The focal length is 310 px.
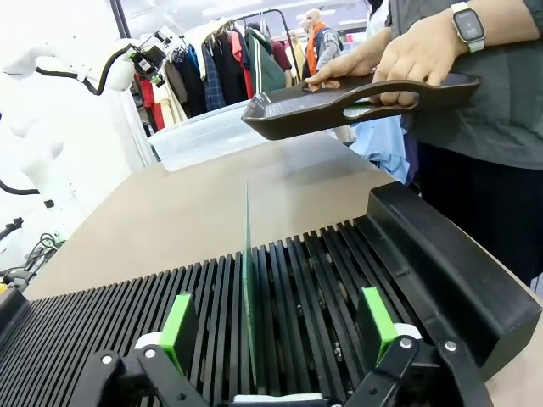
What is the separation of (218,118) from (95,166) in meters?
1.559

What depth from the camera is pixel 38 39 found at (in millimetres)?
635

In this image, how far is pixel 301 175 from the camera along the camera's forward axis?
1.551 feet

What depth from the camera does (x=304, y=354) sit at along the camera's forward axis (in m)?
0.159

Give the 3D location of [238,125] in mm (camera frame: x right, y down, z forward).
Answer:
(-81, -208, 719)

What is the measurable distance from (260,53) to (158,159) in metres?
1.187

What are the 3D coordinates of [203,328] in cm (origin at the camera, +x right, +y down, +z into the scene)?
(-4.7, 8.1, 19.6)

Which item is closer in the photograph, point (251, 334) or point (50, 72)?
point (251, 334)

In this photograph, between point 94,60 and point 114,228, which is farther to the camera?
point 94,60

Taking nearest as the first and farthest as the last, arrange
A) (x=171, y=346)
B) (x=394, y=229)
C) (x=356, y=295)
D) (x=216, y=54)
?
(x=171, y=346)
(x=356, y=295)
(x=394, y=229)
(x=216, y=54)

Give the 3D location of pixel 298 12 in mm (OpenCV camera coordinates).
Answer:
(551, -4228, 5549)

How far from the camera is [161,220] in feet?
1.529

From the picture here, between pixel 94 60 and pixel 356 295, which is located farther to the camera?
pixel 94 60

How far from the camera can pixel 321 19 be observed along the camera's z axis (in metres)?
2.916

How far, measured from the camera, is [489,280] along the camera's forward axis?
0.131 meters

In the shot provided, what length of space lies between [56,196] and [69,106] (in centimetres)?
126.8

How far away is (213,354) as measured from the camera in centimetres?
16.9

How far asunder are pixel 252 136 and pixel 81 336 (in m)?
0.622

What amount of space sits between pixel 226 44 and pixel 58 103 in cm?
120.0

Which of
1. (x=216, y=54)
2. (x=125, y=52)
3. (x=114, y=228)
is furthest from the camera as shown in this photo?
(x=216, y=54)

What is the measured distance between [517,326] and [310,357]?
112 mm

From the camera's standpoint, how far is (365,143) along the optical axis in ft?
6.634

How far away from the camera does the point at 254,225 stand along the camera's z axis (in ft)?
1.173
